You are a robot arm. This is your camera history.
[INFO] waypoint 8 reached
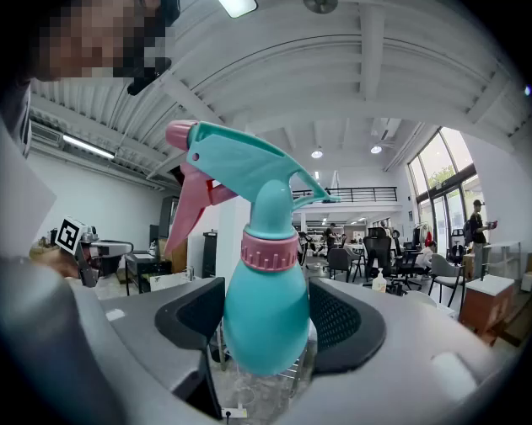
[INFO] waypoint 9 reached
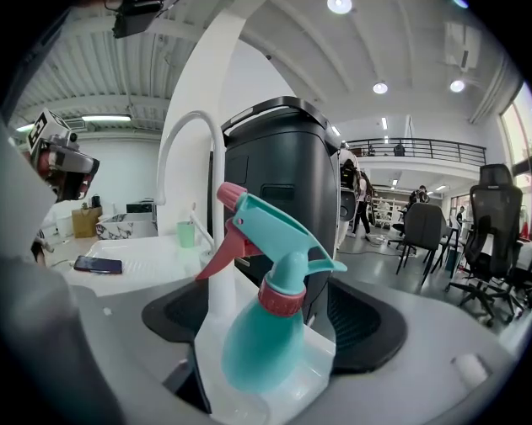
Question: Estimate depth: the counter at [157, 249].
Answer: 0.36m

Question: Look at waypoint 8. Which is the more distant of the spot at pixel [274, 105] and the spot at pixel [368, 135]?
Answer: the spot at pixel [368, 135]

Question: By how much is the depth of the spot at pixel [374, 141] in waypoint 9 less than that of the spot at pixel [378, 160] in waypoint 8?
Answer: 0.94m

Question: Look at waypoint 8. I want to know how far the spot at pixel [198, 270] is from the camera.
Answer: 1.68m

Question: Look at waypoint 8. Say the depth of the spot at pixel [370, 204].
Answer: 5.31m

